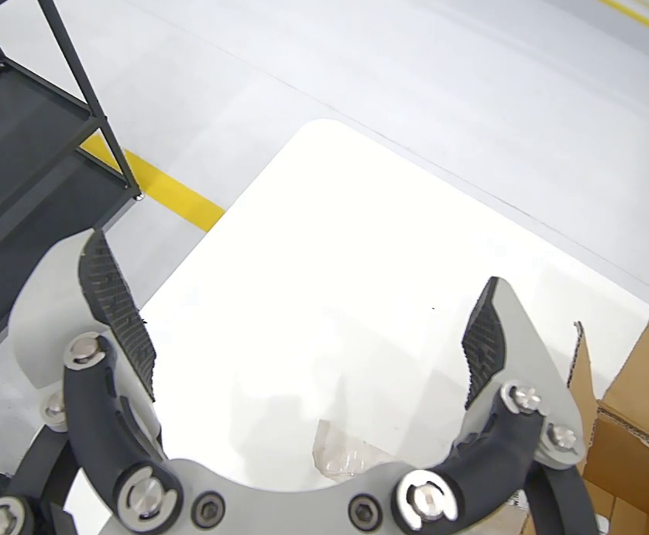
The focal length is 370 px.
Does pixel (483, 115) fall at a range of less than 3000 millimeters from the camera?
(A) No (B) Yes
B
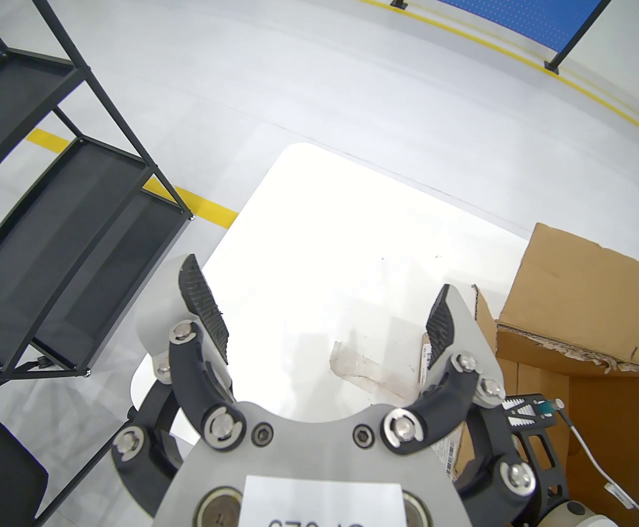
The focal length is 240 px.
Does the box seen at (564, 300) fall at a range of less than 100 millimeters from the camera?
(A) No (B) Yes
A
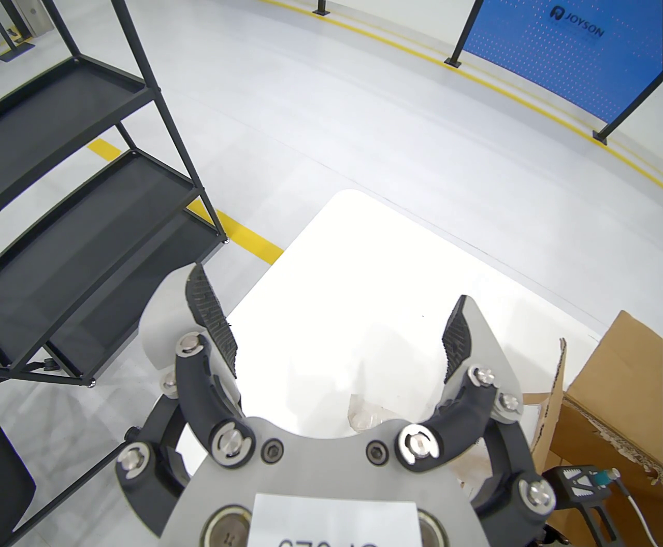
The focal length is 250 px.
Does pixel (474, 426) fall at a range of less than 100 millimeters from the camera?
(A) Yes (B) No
A
